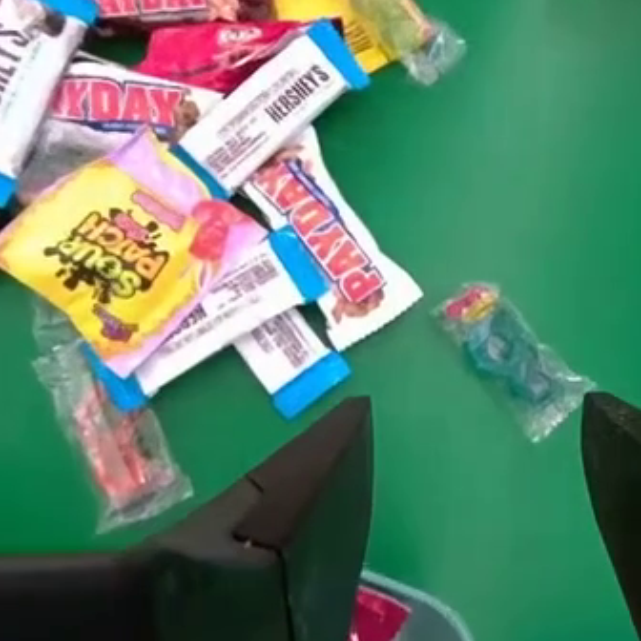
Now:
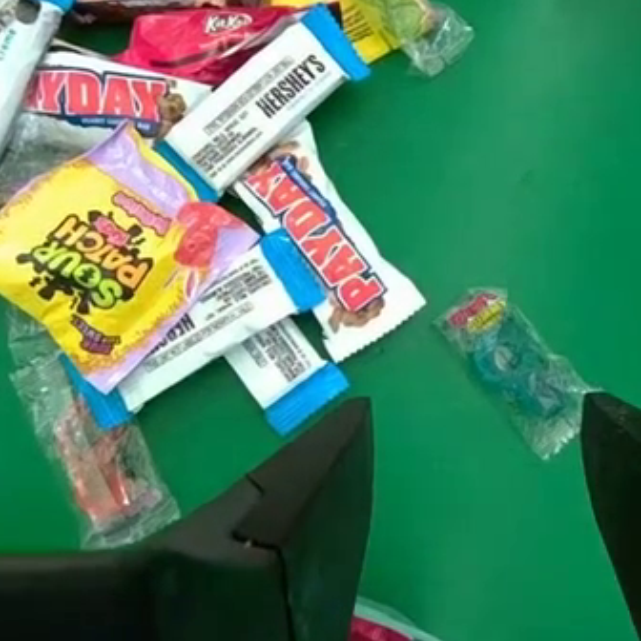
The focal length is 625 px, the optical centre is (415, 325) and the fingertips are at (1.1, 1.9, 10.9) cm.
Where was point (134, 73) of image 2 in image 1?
[152, 82]
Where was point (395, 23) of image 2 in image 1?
[393, 37]
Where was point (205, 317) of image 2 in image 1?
[216, 307]
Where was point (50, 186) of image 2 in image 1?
[74, 185]
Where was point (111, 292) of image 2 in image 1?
[130, 283]
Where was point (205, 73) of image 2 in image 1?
[217, 82]
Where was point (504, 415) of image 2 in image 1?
[497, 401]
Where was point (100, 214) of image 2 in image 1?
[120, 211]
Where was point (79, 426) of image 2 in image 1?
[98, 409]
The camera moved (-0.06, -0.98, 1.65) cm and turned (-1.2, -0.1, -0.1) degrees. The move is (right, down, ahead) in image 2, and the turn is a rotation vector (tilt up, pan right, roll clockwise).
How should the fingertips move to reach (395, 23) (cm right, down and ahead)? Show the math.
Same point in image 1: (393, 37)
Lens distortion: small
Corrected for the turn = (393, 37) rotated by (1.2, 0.1, 0.1) degrees = (394, 21)
Disparity in y = 21 − 23 = -2 px, too small to triangulate
Estimated depth ≈ 26.8 cm
Right of the camera = (x − centre x) × depth / focal length = (395 − 415) × 26.8 / 625 = -0.9 cm
Down from the camera = (y − centre y) × depth / focal length = (23 − 325) × 26.8 / 625 = -12.9 cm
From the fingertips = (right, down, depth) − fingertips = (-0.9, -12.9, 26.8) − (1.1, 1.9, 10.9) = (-2.0, -14.8, 15.9) cm
Is that point where the fingertips would close? no
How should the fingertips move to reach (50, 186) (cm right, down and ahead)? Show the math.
Same point in image 1: (74, 185)
Lens distortion: small
Corrected for the turn = (74, 185) rotated by (1.2, 0.1, 0.1) degrees = (74, 171)
Disparity in x = 74 − 50 = 24 px
Pixels from centre = 74 − 415 = -341 px
Depth = (focal length × move right − pixels from centre × move ahead) / disparity = (625 × (-0.06) − (-341) × 1.65) / 24 = (-37.5 − (-562.65)) / 24 = 525.15 / 24 = 21.9 cm
Right of the camera = (x − centre x) × depth / focal length = (50 − 415) × 21.9 / 625 = -12.8 cm
Down from the camera = (y − centre y) × depth / focal length = (186 − 325) × 21.9 / 625 = -4.9 cm
From the fingertips = (right, down, depth) − fingertips = (-12.8, -4.9, 21.9) − (1.1, 1.9, 10.9) = (-13.9, -6.8, 11.0) cm
Is that point where the fingertips would close? no
